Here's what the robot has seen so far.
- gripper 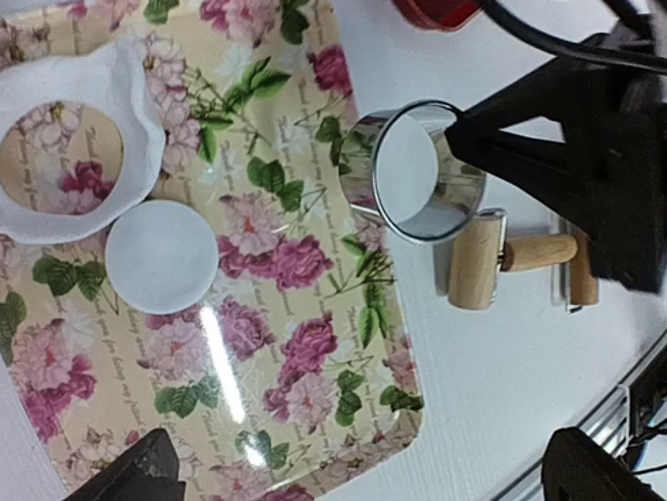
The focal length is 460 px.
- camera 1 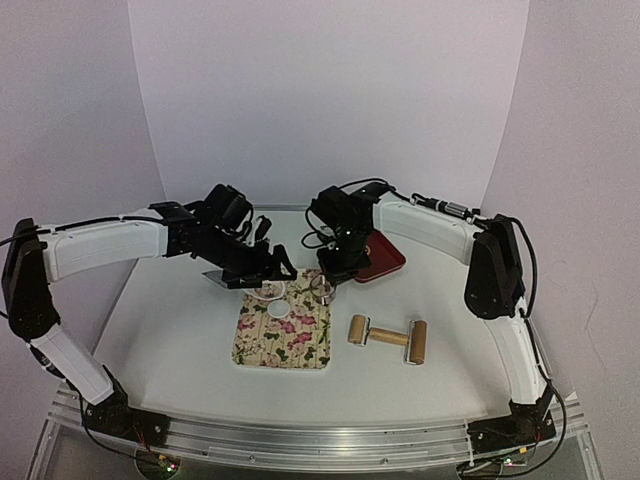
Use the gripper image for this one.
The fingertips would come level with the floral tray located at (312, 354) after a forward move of 138 mm.
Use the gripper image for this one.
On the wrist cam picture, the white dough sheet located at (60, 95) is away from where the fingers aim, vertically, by 64 mm up.
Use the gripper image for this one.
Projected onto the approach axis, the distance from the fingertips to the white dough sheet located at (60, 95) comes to 129 mm.
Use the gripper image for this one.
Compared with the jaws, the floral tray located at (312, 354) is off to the left.
